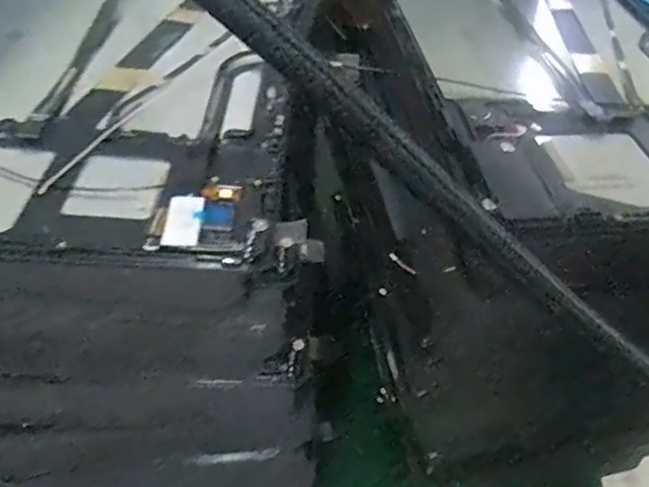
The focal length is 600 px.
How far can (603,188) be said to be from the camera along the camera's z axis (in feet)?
0.628

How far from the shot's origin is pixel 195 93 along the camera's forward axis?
0.832ft

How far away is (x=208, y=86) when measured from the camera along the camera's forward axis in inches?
10.13

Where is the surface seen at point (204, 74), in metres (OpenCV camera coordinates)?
(-0.052, -0.074, 0.265)

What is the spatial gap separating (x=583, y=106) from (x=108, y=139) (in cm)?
18.0

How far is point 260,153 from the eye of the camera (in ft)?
0.747

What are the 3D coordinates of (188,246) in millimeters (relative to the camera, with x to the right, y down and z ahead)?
(-42, 0, 193)

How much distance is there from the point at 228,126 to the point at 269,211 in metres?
0.050

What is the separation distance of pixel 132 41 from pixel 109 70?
0.027m

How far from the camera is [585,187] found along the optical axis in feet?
0.626

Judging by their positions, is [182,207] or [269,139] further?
[269,139]

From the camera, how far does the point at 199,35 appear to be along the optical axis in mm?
288

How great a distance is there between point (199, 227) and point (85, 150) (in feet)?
0.189

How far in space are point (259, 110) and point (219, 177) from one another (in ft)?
0.147

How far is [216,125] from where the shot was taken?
23.9cm

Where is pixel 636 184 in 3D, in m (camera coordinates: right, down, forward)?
(0.107, -0.020, 0.194)

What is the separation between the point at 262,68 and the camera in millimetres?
274

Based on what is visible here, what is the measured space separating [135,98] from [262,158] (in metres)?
0.062

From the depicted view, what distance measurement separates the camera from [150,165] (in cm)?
21.9
